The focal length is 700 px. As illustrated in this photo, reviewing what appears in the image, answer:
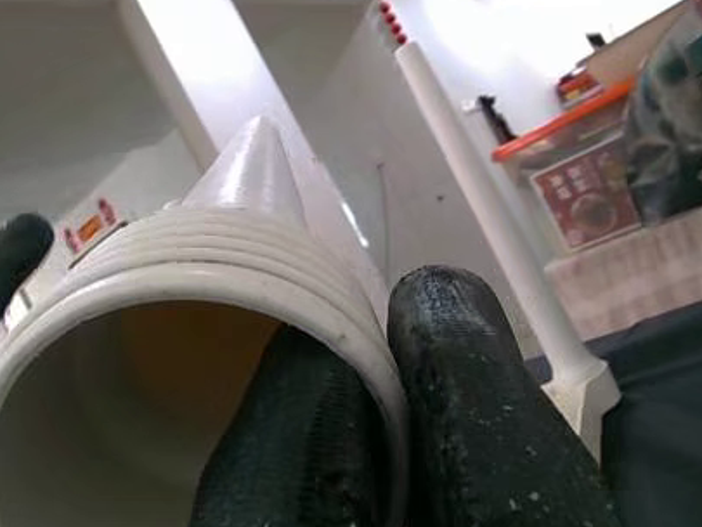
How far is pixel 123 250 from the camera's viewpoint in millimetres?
76

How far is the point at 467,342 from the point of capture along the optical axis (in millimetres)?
74

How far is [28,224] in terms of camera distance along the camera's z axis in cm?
23.7

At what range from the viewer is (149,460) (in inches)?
4.33

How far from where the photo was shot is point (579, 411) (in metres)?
0.67

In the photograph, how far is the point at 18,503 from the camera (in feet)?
0.27

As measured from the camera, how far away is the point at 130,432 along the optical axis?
11.0 centimetres

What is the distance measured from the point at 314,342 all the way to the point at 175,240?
1.9 cm

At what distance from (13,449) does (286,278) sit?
0.125ft

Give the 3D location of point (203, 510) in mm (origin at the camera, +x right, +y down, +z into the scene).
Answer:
(-13, 21, 61)

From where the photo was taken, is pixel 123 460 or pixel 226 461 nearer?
pixel 226 461

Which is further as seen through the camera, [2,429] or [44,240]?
[44,240]

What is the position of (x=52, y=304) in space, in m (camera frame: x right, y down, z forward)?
(-0.030, 0.004, 0.070)

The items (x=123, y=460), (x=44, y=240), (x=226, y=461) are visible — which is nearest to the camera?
(x=226, y=461)

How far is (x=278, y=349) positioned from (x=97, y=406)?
0.143 ft

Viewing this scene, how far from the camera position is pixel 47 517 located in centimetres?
8.5

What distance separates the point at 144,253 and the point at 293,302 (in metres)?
0.02

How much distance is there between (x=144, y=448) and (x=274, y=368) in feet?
0.16

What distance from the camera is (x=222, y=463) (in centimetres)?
6.2

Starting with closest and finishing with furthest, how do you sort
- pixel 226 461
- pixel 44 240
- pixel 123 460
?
pixel 226 461
pixel 123 460
pixel 44 240

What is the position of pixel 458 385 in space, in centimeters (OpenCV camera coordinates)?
(1.0, 1.2, 6.8)
